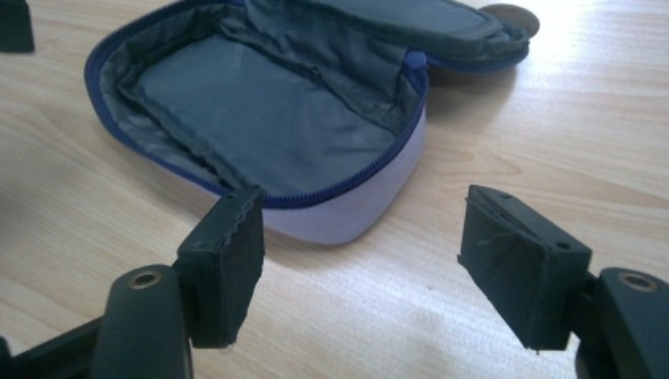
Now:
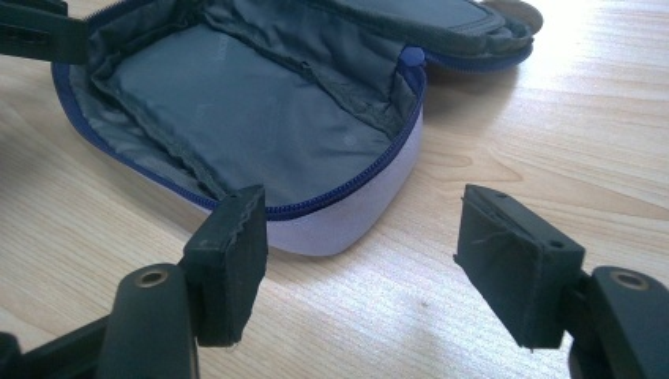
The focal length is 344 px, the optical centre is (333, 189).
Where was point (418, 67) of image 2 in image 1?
[421, 69]
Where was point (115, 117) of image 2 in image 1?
[141, 121]
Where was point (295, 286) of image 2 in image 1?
[310, 272]
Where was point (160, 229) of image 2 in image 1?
[184, 223]
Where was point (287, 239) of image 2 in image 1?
[301, 227]
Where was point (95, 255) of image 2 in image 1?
[125, 247]
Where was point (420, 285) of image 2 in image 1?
[426, 269]
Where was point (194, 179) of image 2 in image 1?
[216, 175]
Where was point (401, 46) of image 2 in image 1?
[405, 51]
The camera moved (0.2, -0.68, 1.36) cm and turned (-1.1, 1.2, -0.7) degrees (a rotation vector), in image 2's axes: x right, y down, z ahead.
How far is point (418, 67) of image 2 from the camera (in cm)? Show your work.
In image 1: (421, 69)
Lens distortion: small
With the camera's turn undone = (421, 69) rotated by (1.1, -1.2, 0.7) degrees = (415, 63)
Shift in y = 63 - 67 = -4 px, too small to triangulate
Depth ≈ 17.0 cm
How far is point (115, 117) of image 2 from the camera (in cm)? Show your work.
In image 1: (141, 121)
Lens distortion: small
With the camera's turn undone = (141, 121) rotated by (1.1, -1.2, 0.7) degrees = (132, 111)
Shift in x = 132 - 115 = 17 px
Pixels from centre = 132 - 333 = -201 px
Depth = (focal length * move right - pixels from centre * move ahead) / shift = (344 * 0.2 - (-201) * 1.36) / 17 = (68.8 - (-273.36)) / 17 = 342.16 / 17 = 20.1 cm
